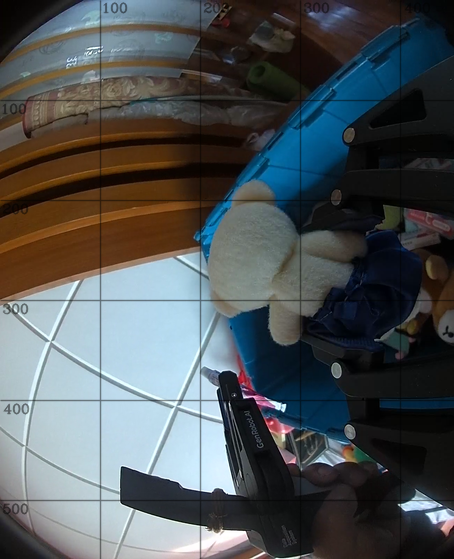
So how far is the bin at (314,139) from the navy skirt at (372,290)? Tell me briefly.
Best guess: 8.3 inches.
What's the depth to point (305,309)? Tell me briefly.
3.4 inches or so.
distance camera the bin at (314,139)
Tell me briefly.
Somewhere near 7.8 inches.
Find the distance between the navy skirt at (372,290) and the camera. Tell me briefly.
Around 3.1 inches.
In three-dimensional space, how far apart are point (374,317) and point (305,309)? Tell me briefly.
approx 1.3 inches
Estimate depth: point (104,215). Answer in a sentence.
The depth is 17.0 inches.
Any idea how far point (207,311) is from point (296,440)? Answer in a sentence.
The distance is about 21.3 inches.
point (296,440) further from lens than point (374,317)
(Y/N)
Y
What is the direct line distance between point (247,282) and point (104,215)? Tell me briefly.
Around 19.8 inches, point to point.
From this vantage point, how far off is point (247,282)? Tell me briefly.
About 3.6 inches.
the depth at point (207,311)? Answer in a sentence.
That's 26.5 inches.
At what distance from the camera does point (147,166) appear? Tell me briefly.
Close to 20.1 inches.
